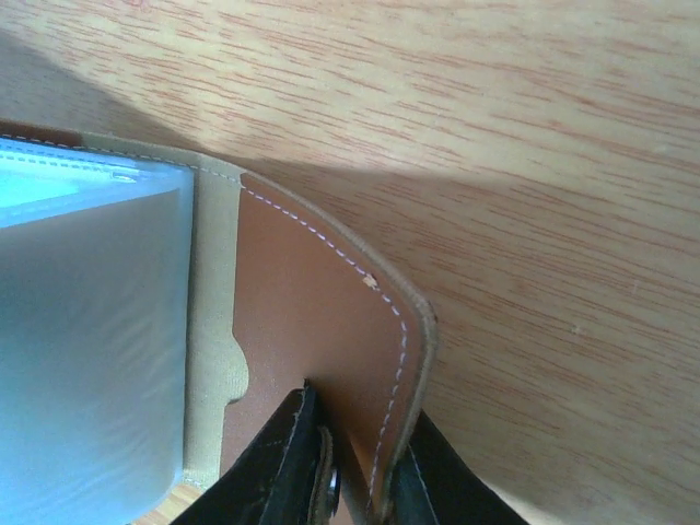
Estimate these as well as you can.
Checking: how far is the spot at (x=81, y=435) from my camera right now?
The camera is separated from the spot at (x=81, y=435) by 9.7 cm.
What's the camera depth reading for the spot at (x=315, y=190)?
From the lens, the spot at (x=315, y=190) is about 8.9 cm away.
Depth reading at the spot at (x=68, y=154)?
From the lens, the spot at (x=68, y=154) is about 9.2 cm away.
between the spot at (x=196, y=281) and the spot at (x=644, y=499) which is further from camera
As for the spot at (x=196, y=281) and the spot at (x=644, y=499), the farther away is the spot at (x=196, y=281).
